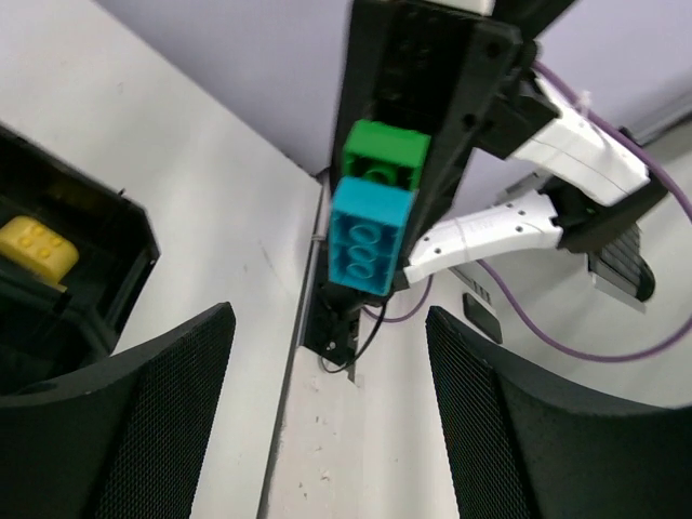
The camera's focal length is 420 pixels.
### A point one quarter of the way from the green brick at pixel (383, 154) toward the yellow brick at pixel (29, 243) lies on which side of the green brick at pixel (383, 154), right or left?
Left

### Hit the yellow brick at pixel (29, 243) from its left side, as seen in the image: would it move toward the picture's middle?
Yes

